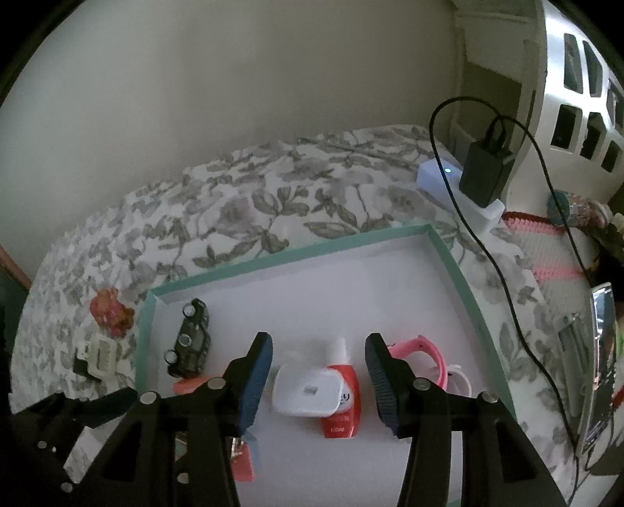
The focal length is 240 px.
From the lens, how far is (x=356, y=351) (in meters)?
0.178

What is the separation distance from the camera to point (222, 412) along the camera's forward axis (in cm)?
6.8

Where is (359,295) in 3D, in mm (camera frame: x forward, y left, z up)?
(204, -37, -17)

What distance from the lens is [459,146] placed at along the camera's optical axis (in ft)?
1.292

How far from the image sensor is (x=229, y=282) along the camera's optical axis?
0.221m

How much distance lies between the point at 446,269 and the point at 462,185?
0.109 metres

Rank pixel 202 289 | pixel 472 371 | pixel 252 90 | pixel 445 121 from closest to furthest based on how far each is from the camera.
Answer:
pixel 472 371, pixel 202 289, pixel 252 90, pixel 445 121

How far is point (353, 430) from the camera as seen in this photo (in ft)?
0.428

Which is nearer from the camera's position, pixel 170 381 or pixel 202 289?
pixel 170 381

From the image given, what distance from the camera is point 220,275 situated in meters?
0.213

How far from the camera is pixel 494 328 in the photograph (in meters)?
0.166

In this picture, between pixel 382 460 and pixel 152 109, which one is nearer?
pixel 382 460

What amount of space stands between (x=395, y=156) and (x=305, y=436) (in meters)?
0.366

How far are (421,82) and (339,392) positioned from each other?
546 millimetres

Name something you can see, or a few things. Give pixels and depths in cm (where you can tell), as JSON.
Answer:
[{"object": "white charger plug", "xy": [308, 393]}, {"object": "red bottle", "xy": [343, 401]}, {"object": "pink watch strap", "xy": [420, 356], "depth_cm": 16.7}, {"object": "teal-rimmed white tray", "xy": [451, 253]}]

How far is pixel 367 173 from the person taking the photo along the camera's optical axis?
0.300 meters

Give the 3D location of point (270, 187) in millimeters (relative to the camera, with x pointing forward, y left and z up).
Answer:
(315, 64, 122)

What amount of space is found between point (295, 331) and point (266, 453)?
0.104 meters
